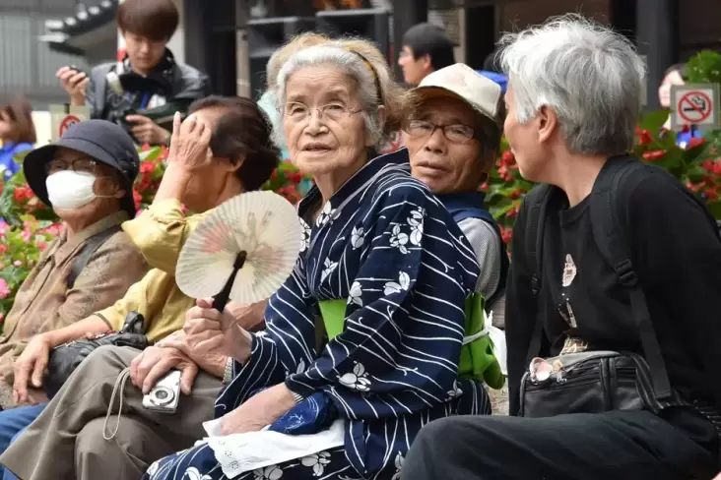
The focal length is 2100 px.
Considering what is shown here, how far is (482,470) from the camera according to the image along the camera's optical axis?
4833mm

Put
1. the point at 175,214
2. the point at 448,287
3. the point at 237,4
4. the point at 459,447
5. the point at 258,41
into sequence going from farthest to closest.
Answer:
the point at 237,4 > the point at 258,41 > the point at 175,214 > the point at 448,287 > the point at 459,447

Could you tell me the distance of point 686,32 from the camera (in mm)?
18353

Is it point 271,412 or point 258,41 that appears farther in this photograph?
point 258,41

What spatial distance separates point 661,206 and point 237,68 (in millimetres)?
20819

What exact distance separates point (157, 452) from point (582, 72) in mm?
2082

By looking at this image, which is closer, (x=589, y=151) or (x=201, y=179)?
(x=589, y=151)

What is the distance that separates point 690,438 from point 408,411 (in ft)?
3.15

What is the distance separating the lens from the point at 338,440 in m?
5.69

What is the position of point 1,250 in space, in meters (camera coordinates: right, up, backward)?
(-1.66, -0.05, -9.71)

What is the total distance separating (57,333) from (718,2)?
38.9ft

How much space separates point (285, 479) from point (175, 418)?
104 cm

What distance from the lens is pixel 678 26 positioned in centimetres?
1779

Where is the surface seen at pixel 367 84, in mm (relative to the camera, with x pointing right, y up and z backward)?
(23, 477, -6403)

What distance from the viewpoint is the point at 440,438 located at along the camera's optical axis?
4.83 metres

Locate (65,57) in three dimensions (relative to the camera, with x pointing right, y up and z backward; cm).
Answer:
(-310, 192, -2204)

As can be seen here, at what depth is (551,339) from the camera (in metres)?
5.63

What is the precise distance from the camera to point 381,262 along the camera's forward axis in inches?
226

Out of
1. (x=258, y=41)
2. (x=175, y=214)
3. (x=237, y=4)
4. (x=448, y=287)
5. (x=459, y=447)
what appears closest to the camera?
(x=459, y=447)

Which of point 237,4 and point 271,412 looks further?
point 237,4

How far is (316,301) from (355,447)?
77 cm

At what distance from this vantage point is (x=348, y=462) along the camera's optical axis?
568cm

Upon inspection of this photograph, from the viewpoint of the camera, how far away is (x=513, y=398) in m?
5.82
